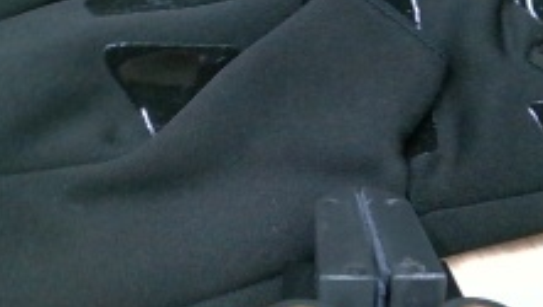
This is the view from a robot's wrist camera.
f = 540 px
Between the spot at pixel (156, 33) and the spot at pixel (527, 153), the lens is nearest to the spot at pixel (527, 153).
As the crow flies, the spot at pixel (389, 295) to the spot at pixel (254, 288) is 4.5 centimetres.
Taking depth into account, the spot at pixel (527, 153) and the spot at pixel (156, 33) are 10.1 centimetres apart.
The estimated depth of the spot at pixel (389, 295) from the camera is 7.1 centimetres.
The spot at pixel (254, 288) is at a depth of 11.1 centimetres.
